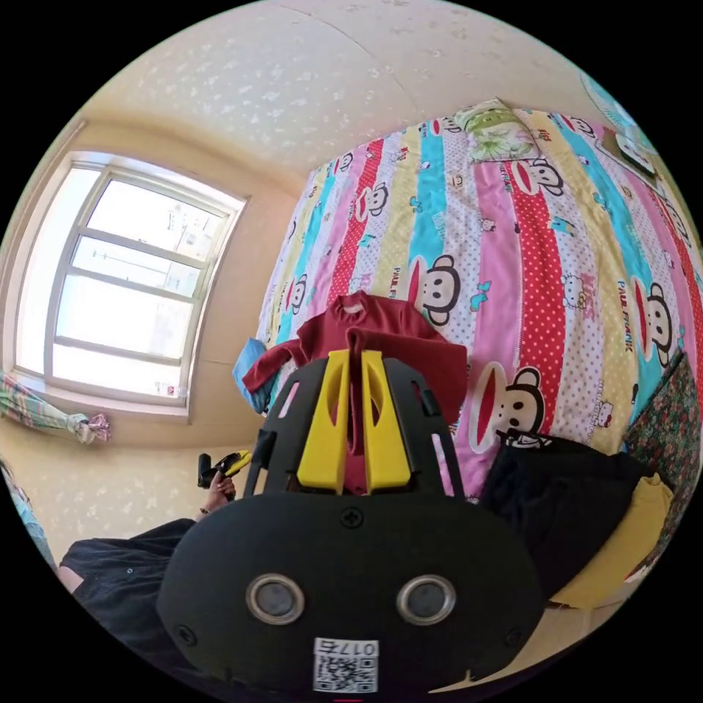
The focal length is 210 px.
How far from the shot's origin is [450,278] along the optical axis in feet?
1.529

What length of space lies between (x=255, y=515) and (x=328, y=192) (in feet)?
4.242

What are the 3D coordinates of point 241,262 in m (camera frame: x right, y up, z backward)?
(-0.814, 0.661, -1.320)

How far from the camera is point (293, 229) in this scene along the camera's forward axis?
1079mm

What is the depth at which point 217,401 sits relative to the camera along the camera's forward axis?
1.371 m

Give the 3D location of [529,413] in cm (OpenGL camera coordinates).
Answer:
(35.1, -11.8, -30.3)

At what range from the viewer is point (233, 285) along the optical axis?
1.318 m

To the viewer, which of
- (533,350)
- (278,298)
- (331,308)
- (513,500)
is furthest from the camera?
(278,298)

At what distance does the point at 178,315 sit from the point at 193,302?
16.1cm

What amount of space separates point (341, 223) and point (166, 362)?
1546mm

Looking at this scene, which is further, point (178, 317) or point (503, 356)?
point (178, 317)

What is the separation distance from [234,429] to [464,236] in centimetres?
192.1

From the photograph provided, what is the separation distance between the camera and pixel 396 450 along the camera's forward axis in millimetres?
66

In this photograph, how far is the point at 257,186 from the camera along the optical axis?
1.267 meters

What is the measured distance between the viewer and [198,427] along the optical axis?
127.9cm

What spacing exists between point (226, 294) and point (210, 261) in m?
0.362

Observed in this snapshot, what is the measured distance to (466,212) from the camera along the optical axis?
454 millimetres

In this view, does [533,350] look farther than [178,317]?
No

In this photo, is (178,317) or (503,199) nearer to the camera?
(503,199)

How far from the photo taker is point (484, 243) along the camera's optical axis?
416 millimetres

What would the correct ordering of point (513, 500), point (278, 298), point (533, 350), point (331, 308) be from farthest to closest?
point (278, 298) > point (331, 308) > point (533, 350) > point (513, 500)

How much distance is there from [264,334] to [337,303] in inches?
21.20

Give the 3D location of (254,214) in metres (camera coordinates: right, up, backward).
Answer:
(-0.759, 1.083, -1.308)
